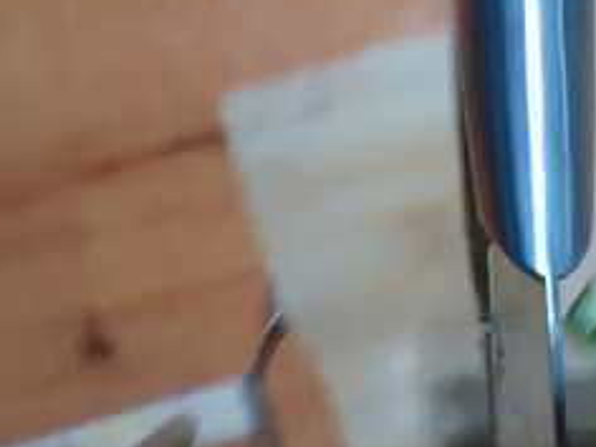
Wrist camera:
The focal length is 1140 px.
Estimate the distance between the camera and the spot at pixel [420, 256]. Answer in cm. Roughly is fine.
36 centimeters

Calculate the distance from the spot at pixel [125, 157] to the spot at pixel [402, 387]. Answer in cm. Roughly is fine.
12 centimeters

How far apart are the spot at pixel [420, 256] and the spot at pixel [324, 46] in real space, point to point in cm? Roughly is fine.
8 centimeters

I'd like the distance from the camera to the spot at pixel [44, 390]. Answer in cm. Roughly is fine.
40 centimeters

Estimate how far from the lens the spot at pixel [359, 29] is. Answer in cm. Roughly is fine.
38 centimeters

Distance from camera to the spot at pixel [119, 387]: does it exceed 57 centimeters?
no

I want to know how far the spot at pixel [324, 46] is from the camera. Answer in cm. Roughly is fine.
38 centimeters

distance from the spot at pixel [44, 390] to the spot at pixel [359, 29] in cm? Roughly is fine.
17 centimeters

